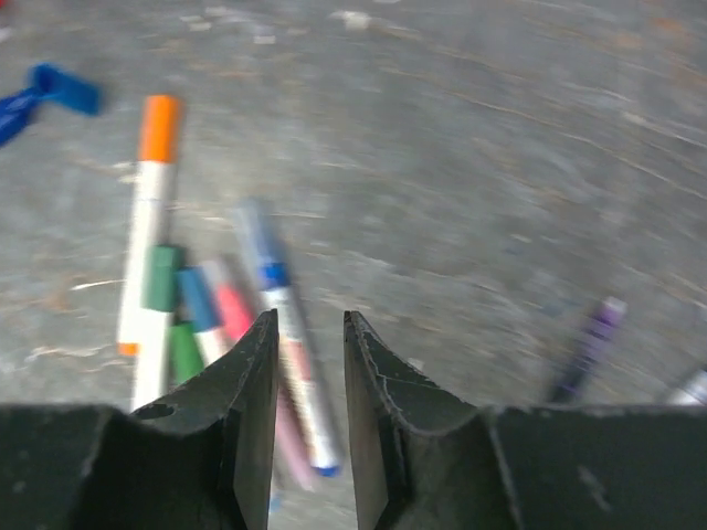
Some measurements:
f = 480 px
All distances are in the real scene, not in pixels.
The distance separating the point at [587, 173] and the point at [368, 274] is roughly 0.11 meters.
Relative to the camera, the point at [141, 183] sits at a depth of 0.21 meters.
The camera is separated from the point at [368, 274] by 0.22 meters.
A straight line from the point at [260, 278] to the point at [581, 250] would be 0.15 meters long.
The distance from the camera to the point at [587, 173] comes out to 0.22 meters.
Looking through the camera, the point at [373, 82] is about 0.22 meters away.
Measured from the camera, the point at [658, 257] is 0.22 meters away.
